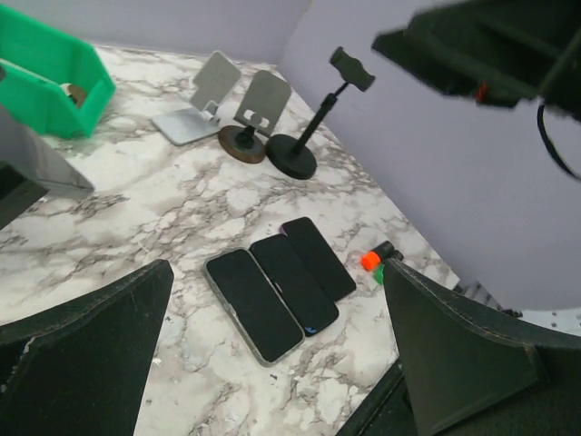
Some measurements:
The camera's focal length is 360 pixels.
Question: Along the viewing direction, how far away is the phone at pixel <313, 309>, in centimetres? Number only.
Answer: 49

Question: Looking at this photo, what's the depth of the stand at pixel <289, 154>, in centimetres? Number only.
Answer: 69

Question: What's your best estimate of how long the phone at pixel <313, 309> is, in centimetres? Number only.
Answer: 15

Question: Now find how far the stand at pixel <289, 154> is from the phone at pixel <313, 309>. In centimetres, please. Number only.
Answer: 32

